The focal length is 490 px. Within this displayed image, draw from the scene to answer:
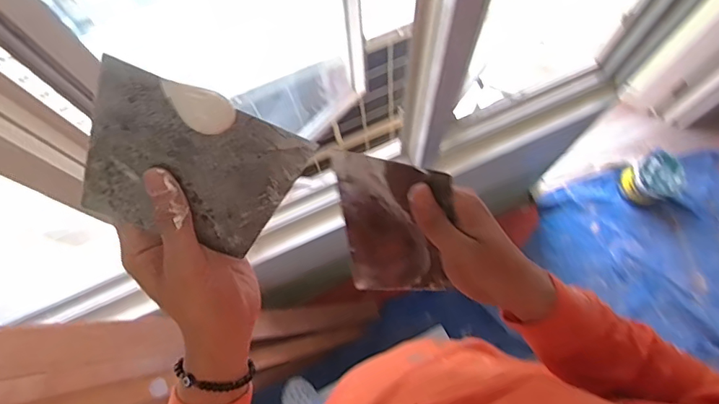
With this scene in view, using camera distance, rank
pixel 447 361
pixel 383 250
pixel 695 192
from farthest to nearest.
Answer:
pixel 695 192 → pixel 447 361 → pixel 383 250

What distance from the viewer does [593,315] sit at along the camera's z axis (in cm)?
40.6

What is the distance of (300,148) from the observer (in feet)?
1.13

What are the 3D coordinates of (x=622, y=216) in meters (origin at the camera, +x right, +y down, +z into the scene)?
(1.101, 0.062, 2.059)

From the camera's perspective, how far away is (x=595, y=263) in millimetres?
2004

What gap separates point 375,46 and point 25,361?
0.99 m

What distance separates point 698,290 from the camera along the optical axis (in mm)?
1965

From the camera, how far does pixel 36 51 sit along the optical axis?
52.9 centimetres

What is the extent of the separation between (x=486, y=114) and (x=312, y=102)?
1.507ft

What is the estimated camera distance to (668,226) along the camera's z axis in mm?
2038

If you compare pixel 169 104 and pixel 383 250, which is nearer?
pixel 169 104

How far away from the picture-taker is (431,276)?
426 mm

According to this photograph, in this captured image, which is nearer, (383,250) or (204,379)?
(204,379)

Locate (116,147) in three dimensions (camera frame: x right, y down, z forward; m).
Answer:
(-0.157, -0.035, 0.317)

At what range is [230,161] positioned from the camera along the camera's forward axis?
0.34 meters

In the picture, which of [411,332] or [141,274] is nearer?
[141,274]

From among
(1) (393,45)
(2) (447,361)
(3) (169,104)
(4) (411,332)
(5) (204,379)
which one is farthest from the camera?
(4) (411,332)

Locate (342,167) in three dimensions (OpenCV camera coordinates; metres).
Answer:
(-0.013, -0.028, 0.390)

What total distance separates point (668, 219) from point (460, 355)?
1.95 meters

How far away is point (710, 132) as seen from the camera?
7.264 ft

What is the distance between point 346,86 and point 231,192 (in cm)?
96.8

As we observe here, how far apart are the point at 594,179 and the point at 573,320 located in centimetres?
191.1

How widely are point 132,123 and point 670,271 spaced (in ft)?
7.23
